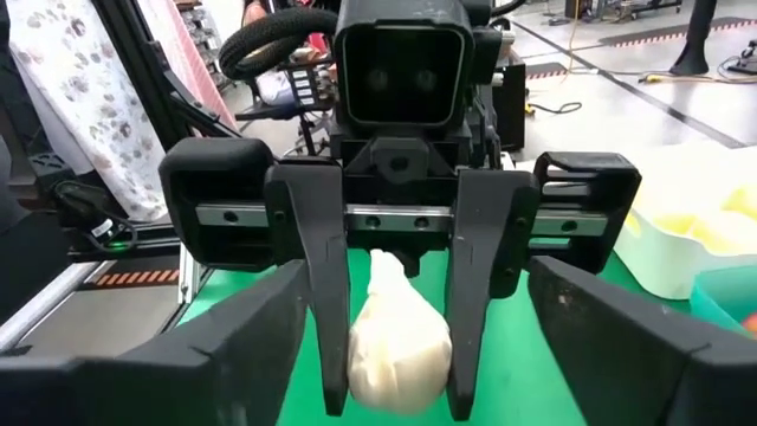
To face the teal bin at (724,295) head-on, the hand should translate 11.2 inches right and 4.8 inches down.
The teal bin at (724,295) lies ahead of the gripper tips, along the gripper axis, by 7.0 inches.
